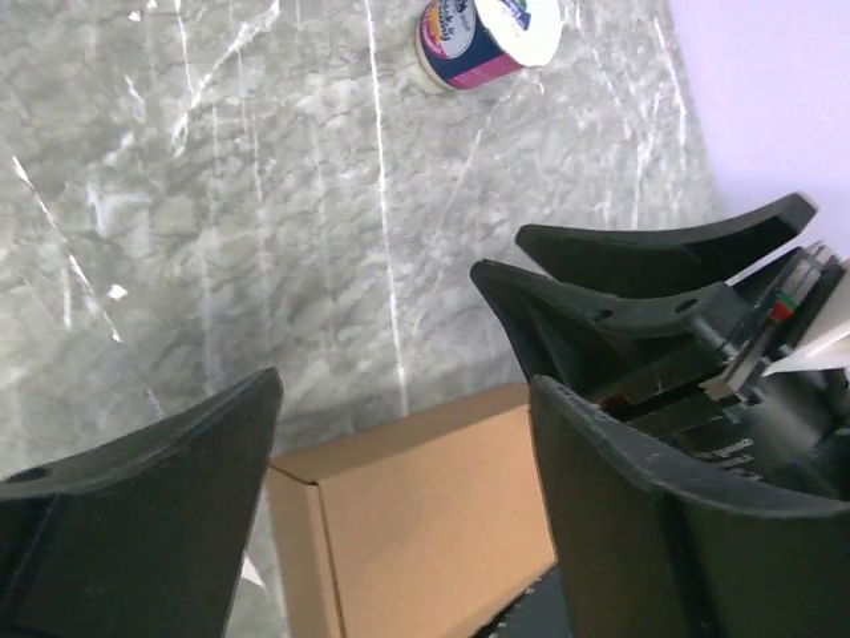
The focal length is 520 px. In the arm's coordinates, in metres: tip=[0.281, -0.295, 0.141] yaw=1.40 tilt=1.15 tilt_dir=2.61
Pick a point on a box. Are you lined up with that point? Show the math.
Box: pixel (412, 528)
Where the gripper would land if lowered straight down: (247, 385)
Error right in the image ≈ 0.063 m
Error up in the image ≈ -0.064 m
Image right, in the arm's axes = (cos(yaw), sin(yaw)) = (cos(1.40), sin(1.40)) = (0.170, 0.985)
Image up, in the arm's axes = (-sin(yaw), cos(yaw)) = (-0.985, 0.170)
Move = error right * image right + error up * image up = 0.063 * (0.170, 0.985) + (-0.064) * (-0.985, 0.170) = (0.074, 0.051) m
Goal = tip + move = (0.281, -0.295) + (0.074, 0.051) = (0.355, -0.244) m
Length of the move = sqrt(0.074^2 + 0.051^2) = 0.090 m
Lined up (within 0.02 m)? 0.090 >= 0.02, so no
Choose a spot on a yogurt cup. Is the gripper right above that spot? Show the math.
Yogurt cup: pixel (473, 43)
Where the gripper would land if lowered straight down: (247, 385)
Error right in the image ≈ 0.091 m
Error up in the image ≈ 0.188 m
Image right, in the arm's axes = (cos(yaw), sin(yaw)) = (cos(1.40), sin(1.40)) = (0.170, 0.985)
Image up, in the arm's axes = (-sin(yaw), cos(yaw)) = (-0.985, 0.170)
Move = error right * image right + error up * image up = 0.091 * (0.170, 0.985) + 0.188 * (-0.985, 0.170) = (-0.170, 0.122) m
Goal = tip + move = (0.281, -0.295) + (-0.170, 0.122) = (0.111, -0.173) m
Length of the move = sqrt((-0.170)^2 + 0.122^2) = 0.209 m
Lined up (within 0.02 m)? 0.209 >= 0.02, so no
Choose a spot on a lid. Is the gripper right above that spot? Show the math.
Lid: pixel (523, 27)
Where the gripper would land if lowered straight down: (247, 385)
Error right in the image ≈ 0.119 m
Error up in the image ≈ 0.204 m
Image right, in the arm's axes = (cos(yaw), sin(yaw)) = (cos(1.40), sin(1.40)) = (0.170, 0.985)
Image up, in the arm's axes = (-sin(yaw), cos(yaw)) = (-0.985, 0.170)
Move = error right * image right + error up * image up = 0.119 * (0.170, 0.985) + 0.204 * (-0.985, 0.170) = (-0.181, 0.152) m
Goal = tip + move = (0.281, -0.295) + (-0.181, 0.152) = (0.100, -0.143) m
Length of the move = sqrt((-0.181)^2 + 0.152^2) = 0.236 m
Lined up (within 0.02 m)? 0.236 >= 0.02, so no
